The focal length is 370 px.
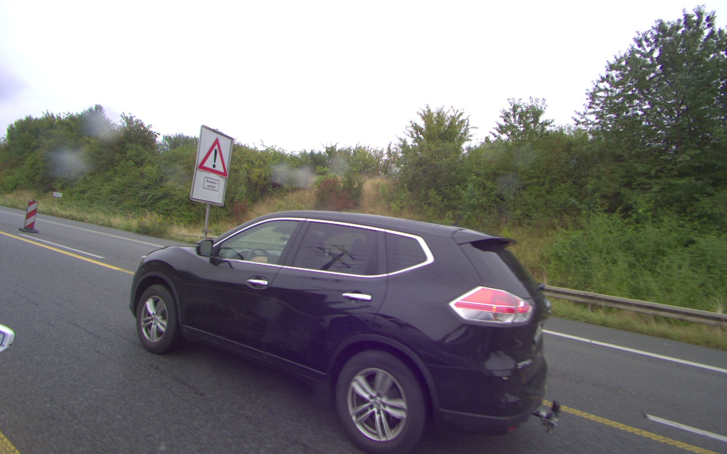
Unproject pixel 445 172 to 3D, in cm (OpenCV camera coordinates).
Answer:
(470, -365, 2189)

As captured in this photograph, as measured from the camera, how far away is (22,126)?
186ft

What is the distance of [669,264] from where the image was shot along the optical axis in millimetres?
12702

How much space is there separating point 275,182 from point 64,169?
110 feet

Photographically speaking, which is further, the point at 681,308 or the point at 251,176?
the point at 251,176

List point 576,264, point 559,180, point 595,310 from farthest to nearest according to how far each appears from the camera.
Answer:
1. point 559,180
2. point 576,264
3. point 595,310

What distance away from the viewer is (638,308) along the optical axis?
9978mm

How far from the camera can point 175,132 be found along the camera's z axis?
3863 centimetres

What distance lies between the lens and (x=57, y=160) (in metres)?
45.1

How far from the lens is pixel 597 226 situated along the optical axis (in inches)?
588

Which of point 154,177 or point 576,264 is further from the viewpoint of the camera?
point 154,177

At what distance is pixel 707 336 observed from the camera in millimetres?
9175

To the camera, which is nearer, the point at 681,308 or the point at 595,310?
the point at 681,308

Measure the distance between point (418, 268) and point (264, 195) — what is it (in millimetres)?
27602

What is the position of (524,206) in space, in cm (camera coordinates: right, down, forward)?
(783, -146, 1836)

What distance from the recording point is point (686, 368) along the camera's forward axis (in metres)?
6.36

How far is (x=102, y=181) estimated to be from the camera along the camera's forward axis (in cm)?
3617

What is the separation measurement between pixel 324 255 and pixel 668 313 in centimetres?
1066

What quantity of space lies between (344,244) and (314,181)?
23.8 meters

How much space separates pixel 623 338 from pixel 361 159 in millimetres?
24243

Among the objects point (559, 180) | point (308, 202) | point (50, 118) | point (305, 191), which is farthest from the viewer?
point (50, 118)

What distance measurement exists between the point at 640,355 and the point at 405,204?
49.1 ft

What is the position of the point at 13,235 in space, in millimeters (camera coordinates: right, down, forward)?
(-11762, -45, 12480)
